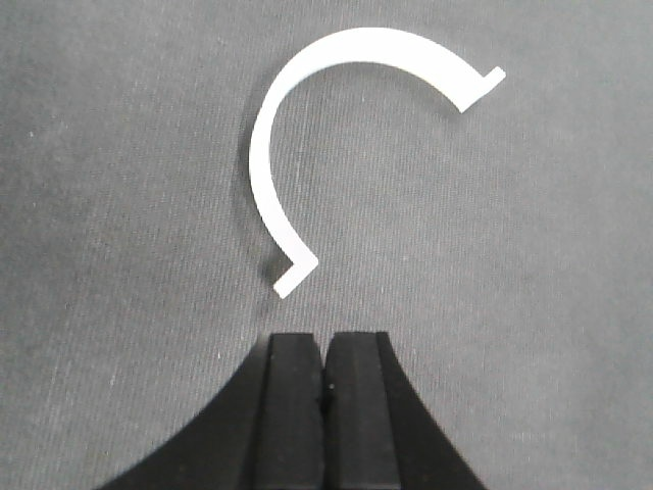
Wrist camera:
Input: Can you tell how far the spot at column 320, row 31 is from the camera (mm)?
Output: approximately 298 millimeters
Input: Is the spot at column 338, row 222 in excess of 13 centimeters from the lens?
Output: yes
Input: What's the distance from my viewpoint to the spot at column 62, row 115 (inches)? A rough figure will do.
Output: approximately 10 inches
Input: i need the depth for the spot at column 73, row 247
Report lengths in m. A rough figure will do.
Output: approximately 0.24 meters
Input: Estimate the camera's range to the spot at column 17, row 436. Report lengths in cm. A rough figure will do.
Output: approximately 22 centimeters
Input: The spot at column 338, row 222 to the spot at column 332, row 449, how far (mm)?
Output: approximately 208 millimeters
